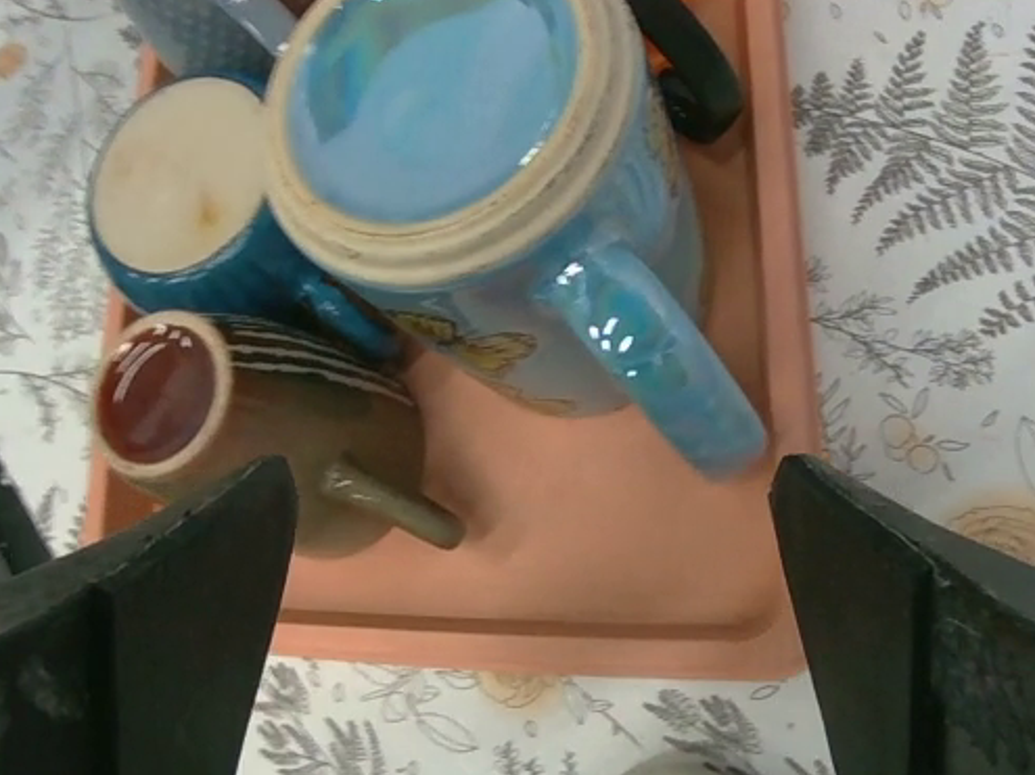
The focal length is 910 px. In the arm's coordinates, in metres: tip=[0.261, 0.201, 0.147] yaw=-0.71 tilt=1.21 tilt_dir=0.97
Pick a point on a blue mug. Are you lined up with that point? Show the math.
Blue mug: at (193, 247)
Spot straight below the gripper: (655, 553)
Error right in the picture: about -0.116 m
Error up in the picture: about 0.082 m
Picture right, in the arm's axes = (cos(yaw), sin(yaw)) = (cos(-0.71), sin(-0.71)) = (0.758, -0.652)
Picture up, in the arm's axes = (-sin(yaw), cos(yaw)) = (0.652, 0.758)
Move = error right * picture right + error up * picture up = -0.116 * (0.758, -0.652) + 0.082 * (0.652, 0.758) = (-0.034, 0.138) m
Goal = tip + move = (0.261, 0.201) + (-0.034, 0.138) = (0.227, 0.339) m
Distance to move = sqrt((-0.034)^2 + 0.138^2) = 0.142 m
Lined up (within 0.02 m)? 0.142 >= 0.02, so no
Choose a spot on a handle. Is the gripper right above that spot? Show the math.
Handle: at (624, 316)
Spot straight below the gripper: (655, 553)
Error right in the picture: about 0.012 m (measured parallel to the ground, though from here the point appears left of the landing spot)
Error up in the picture: about 0.034 m
Picture right, in the arm's axes = (cos(yaw), sin(yaw)) = (cos(-0.71), sin(-0.71)) = (0.758, -0.652)
Picture up, in the arm's axes = (-sin(yaw), cos(yaw)) = (0.652, 0.758)
Move = error right * picture right + error up * picture up = 0.012 * (0.758, -0.652) + 0.034 * (0.652, 0.758) = (0.031, 0.018) m
Goal = tip + move = (0.261, 0.201) + (0.031, 0.018) = (0.292, 0.219) m
Distance to move = sqrt(0.031^2 + 0.018^2) = 0.036 m
Lined up (within 0.02 m)? 0.036 >= 0.02, so no
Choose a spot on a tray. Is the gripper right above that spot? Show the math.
Tray: at (611, 577)
Spot straight below the gripper: (655, 553)
Error right in the picture: about -0.013 m
Error up in the picture: about -0.006 m
Picture right, in the arm's axes = (cos(yaw), sin(yaw)) = (cos(-0.71), sin(-0.71)) = (0.758, -0.652)
Picture up, in the arm's axes = (-sin(yaw), cos(yaw)) = (0.652, 0.758)
Move = error right * picture right + error up * picture up = -0.013 * (0.758, -0.652) + (-0.006) * (0.652, 0.758) = (-0.014, 0.004) m
Goal = tip + move = (0.261, 0.201) + (-0.014, 0.004) = (0.247, 0.205) m
Distance to move = sqrt((-0.014)^2 + 0.004^2) = 0.015 m
Lined up (within 0.02 m)? 0.015 < 0.02, so yes
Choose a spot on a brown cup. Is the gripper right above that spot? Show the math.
Brown cup: at (224, 389)
Spot straight below the gripper: (655, 553)
Error right in the picture: about -0.086 m
Error up in the picture: about 0.031 m
Picture right, in the arm's axes = (cos(yaw), sin(yaw)) = (cos(-0.71), sin(-0.71)) = (0.758, -0.652)
Picture up, in the arm's axes = (-sin(yaw), cos(yaw)) = (0.652, 0.758)
Move = error right * picture right + error up * picture up = -0.086 * (0.758, -0.652) + 0.031 * (0.652, 0.758) = (-0.045, 0.080) m
Goal = tip + move = (0.261, 0.201) + (-0.045, 0.080) = (0.216, 0.281) m
Distance to move = sqrt((-0.045)^2 + 0.080^2) = 0.092 m
Lined up (within 0.02 m)? 0.092 >= 0.02, so no
